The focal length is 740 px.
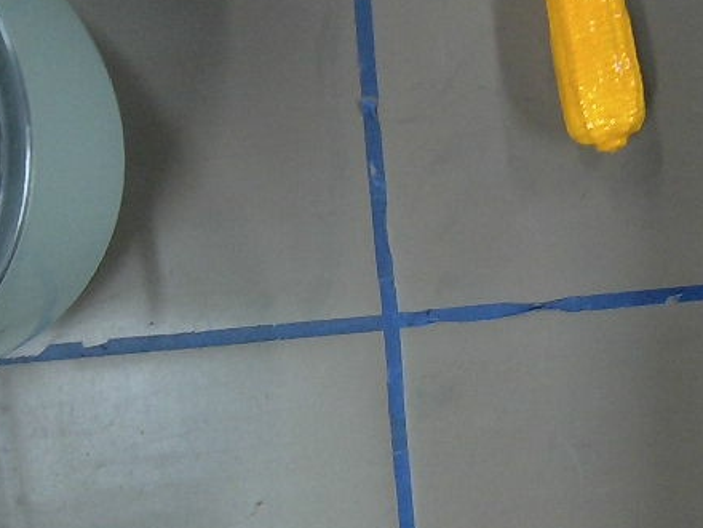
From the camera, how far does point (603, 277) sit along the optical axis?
44.8cm

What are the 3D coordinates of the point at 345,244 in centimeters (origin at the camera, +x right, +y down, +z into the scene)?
(-0.3, -1.2, 45.3)

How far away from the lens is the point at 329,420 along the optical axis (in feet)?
1.52

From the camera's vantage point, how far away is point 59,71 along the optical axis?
13.95 inches

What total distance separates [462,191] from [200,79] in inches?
6.59

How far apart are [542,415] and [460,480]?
67 millimetres

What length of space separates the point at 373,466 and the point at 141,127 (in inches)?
9.84

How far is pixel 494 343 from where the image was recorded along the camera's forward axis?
0.46 m

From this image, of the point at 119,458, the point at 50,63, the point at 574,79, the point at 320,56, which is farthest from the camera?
the point at 119,458

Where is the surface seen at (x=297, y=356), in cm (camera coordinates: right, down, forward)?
(-3.3, 5.7, 46.0)

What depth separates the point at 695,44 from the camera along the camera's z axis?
0.43 meters

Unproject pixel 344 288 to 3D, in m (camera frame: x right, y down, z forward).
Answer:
(-0.004, 0.015, 0.455)

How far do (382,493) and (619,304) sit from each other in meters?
0.19

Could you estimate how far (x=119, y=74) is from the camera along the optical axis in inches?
17.64

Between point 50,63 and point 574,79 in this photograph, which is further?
point 574,79

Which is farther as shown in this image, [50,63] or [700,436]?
[700,436]

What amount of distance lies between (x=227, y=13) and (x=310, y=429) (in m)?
0.25

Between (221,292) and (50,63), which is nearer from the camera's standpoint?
(50,63)

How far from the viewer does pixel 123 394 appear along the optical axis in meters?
0.47

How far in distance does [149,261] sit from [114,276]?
23mm

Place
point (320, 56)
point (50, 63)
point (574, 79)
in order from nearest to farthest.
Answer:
point (50, 63), point (574, 79), point (320, 56)

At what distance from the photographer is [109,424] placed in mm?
469

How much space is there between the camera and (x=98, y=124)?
38.9cm
